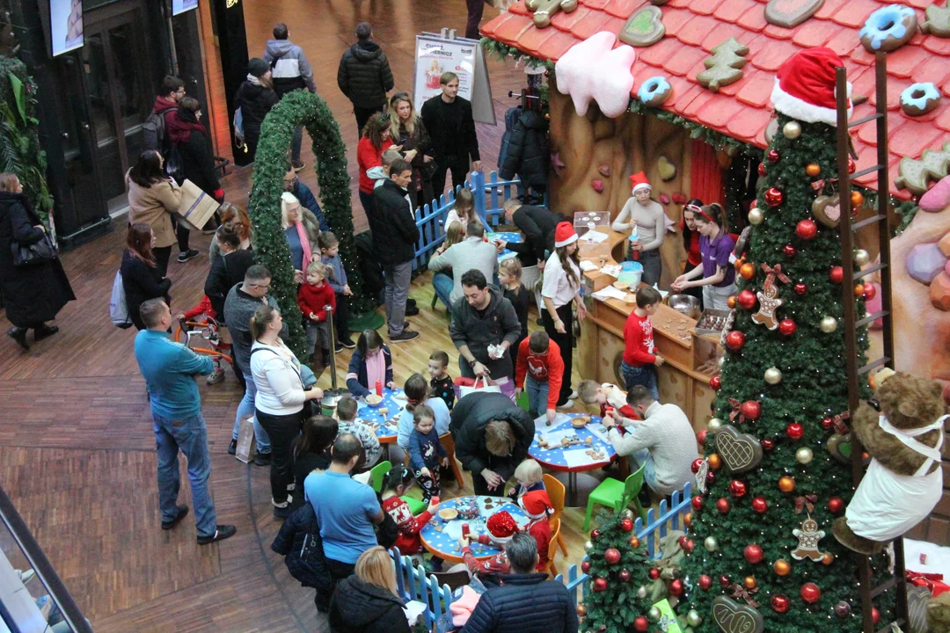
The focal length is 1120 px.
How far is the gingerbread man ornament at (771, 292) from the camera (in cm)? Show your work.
Opposite edges: (777, 263), (765, 326)
Actual span: about 30.0 cm
Apparent span = sqrt((777 - 765)^2 + (326 - 263)^2) = 64 px
Distance = focal length * actual span / apparent span = 1120 * 30.0 / 64 = 525.0 cm
